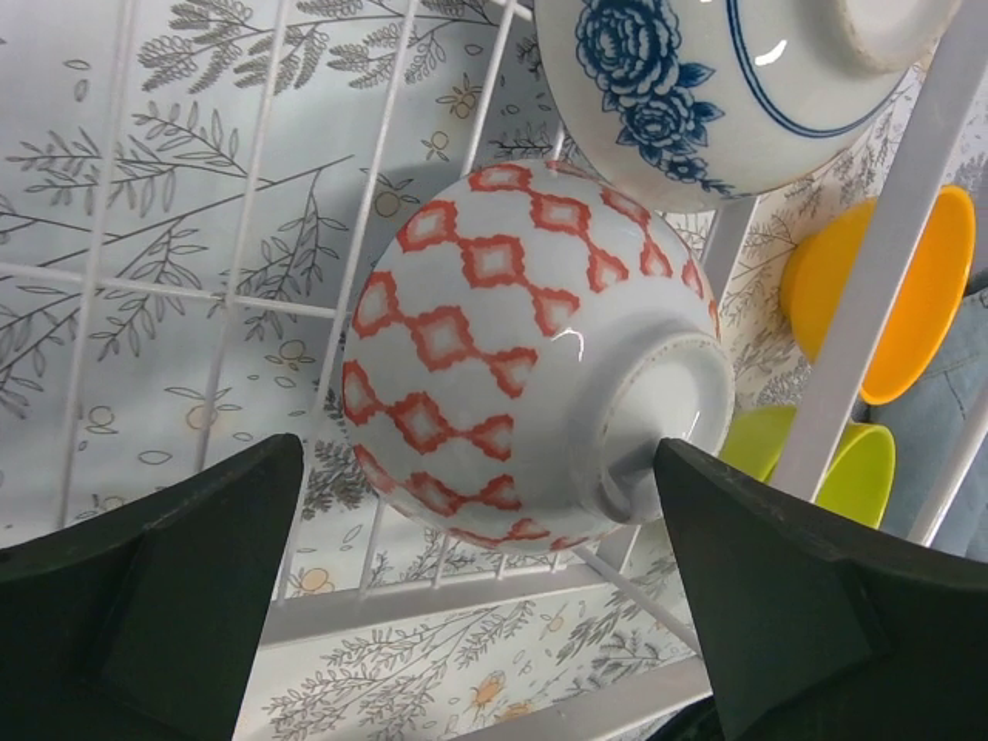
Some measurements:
fingertip-nearest of the pink-patterned bowl seen at [533, 343], the blue-and-white patterned bowl seen at [701, 104]: The pink-patterned bowl
the smooth lime-yellow bowl seen at [856, 490] lateral side relative to the gripper: Right
the smooth lime-yellow bowl seen at [856, 490] forward distance from tips along the tool axis: 3.2 inches
